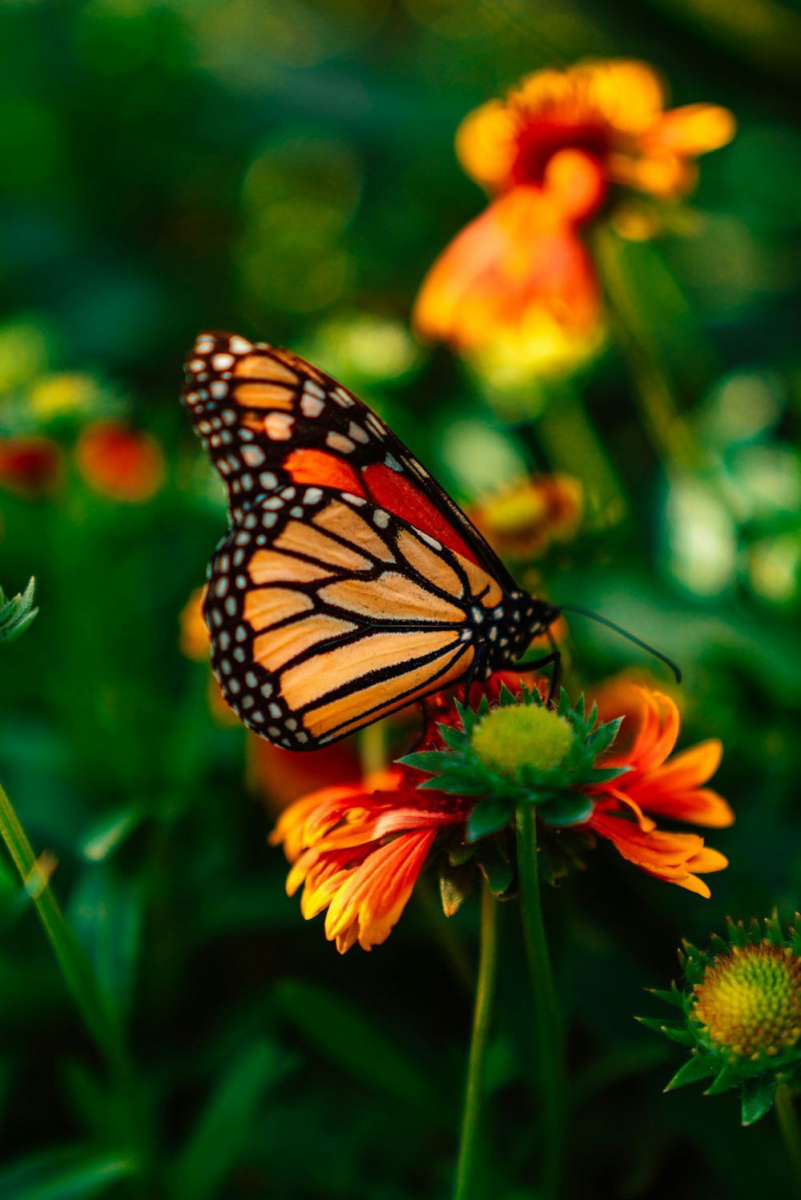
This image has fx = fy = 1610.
Prompt: The spot at (259,801) and the orange gaillardia flower near (483,803): which of them is farther from the lens?
Response: the spot at (259,801)

Prompt: Depth-wise, the spot at (285,570) or the hairy flower disc near (522,740): which comes first?
Response: the hairy flower disc near (522,740)

Prompt: how far away is the monarch butterfly from the camera in this shot
(in inches)
Response: about 8.6 in

Prompt: Estimate the real-world distance between the hairy flower disc near (522,740) and the monarch butterfly near (336,555). (in inches)
Response: about 2.2 in

Prompt: distance from camera to the spot at (741,407) in inches?
Response: about 12.8 in

Prompt: How much distance separates the camera from the spot at (233,457) in inches?
Response: about 8.6 in

Prompt: Based on this photo, what's the distance between the orange gaillardia flower near (483,803) and the spot at (259,801) in inches?
Response: about 4.0 in

